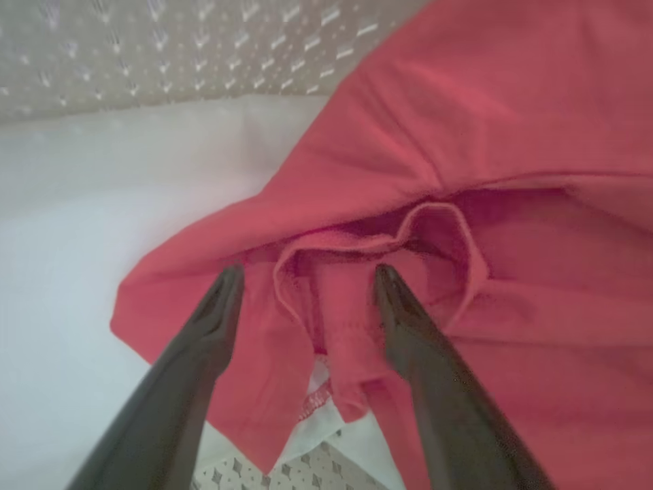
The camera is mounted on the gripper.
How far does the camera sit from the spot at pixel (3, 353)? 5.0 in
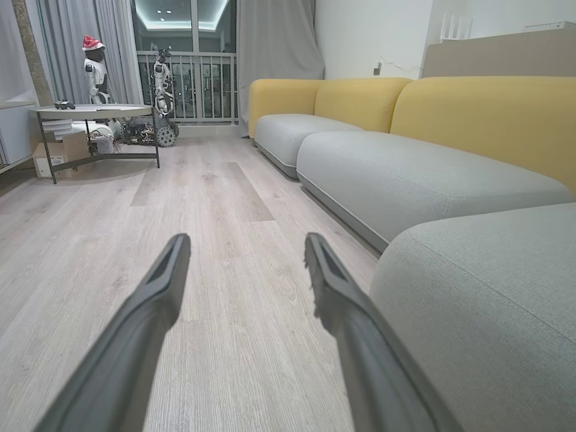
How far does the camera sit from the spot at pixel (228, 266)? 41.2 in
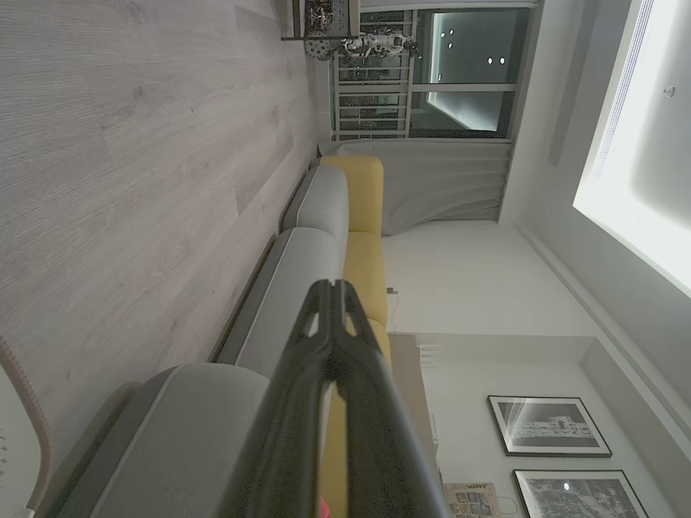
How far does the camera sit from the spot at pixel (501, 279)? 121.7 in
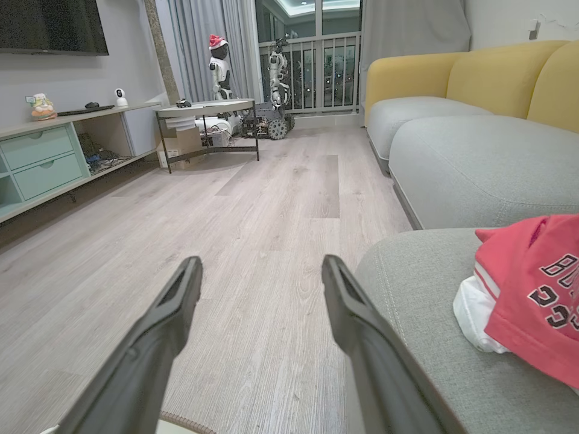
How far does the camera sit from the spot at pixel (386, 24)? 122.4 in
